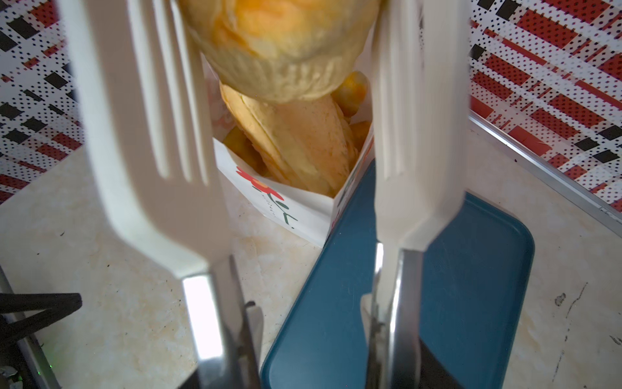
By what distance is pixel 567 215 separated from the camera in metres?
0.353

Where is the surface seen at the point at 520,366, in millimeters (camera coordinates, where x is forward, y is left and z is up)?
(290, -273, -220)

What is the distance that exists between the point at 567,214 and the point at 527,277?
14.0 cm

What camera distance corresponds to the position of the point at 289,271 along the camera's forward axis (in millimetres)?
330

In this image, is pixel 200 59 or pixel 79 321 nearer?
pixel 200 59

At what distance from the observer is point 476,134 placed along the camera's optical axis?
40.2 centimetres

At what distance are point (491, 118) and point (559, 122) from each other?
9.4 centimetres

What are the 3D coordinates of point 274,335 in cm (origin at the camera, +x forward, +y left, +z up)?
(30.4, 5.7, -19.0)

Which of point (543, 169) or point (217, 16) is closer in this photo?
point (217, 16)

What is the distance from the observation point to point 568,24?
0.928ft

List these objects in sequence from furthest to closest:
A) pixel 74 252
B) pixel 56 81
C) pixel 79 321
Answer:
1. pixel 56 81
2. pixel 74 252
3. pixel 79 321

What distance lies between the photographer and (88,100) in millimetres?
38

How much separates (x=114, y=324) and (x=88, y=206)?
189mm

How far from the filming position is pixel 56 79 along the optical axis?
37.0 centimetres

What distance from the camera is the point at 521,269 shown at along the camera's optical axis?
32.1 centimetres

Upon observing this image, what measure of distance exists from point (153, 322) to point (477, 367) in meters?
0.447

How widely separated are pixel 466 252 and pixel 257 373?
365mm

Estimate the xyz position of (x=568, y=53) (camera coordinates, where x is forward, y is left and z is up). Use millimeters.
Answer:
(301, -350, 177)

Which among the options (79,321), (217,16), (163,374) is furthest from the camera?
(79,321)

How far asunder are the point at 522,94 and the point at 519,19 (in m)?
0.116

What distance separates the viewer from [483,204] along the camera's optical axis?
346mm

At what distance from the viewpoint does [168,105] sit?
0.049 m
